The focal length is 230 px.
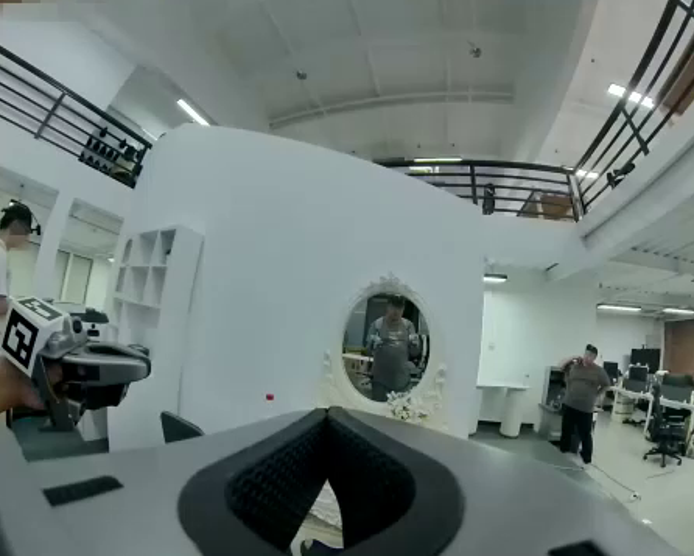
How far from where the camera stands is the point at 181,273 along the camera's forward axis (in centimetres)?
154.2

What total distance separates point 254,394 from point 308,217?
3.821 ft

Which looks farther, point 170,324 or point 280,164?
point 280,164

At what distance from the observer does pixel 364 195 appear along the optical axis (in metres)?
1.39

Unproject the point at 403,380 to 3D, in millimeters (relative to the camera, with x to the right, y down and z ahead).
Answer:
(289, 508, 1098)

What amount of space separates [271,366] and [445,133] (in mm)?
5815

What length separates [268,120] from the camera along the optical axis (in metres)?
5.16

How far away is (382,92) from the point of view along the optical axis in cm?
428.7

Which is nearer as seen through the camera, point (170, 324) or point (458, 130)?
point (170, 324)

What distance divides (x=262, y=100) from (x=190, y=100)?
6.274 feet

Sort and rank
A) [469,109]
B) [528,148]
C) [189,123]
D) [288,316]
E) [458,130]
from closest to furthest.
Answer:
[288,316], [189,123], [528,148], [469,109], [458,130]

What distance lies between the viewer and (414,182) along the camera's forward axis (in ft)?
4.36

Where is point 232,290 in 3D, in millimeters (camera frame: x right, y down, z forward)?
(-786, 78, 1514)

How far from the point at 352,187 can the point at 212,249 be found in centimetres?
115.2

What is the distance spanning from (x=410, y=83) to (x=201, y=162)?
428.0cm

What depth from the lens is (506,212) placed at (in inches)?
106.39

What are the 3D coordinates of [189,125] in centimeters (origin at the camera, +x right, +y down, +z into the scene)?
(-200.2, -203.5, 243.4)

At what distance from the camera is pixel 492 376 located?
3.13 m

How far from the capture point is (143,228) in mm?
2127

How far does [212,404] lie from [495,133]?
6354 mm

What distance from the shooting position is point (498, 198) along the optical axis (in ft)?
9.07

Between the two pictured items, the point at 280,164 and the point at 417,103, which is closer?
the point at 280,164

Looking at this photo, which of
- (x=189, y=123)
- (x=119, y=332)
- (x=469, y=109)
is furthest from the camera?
(x=469, y=109)
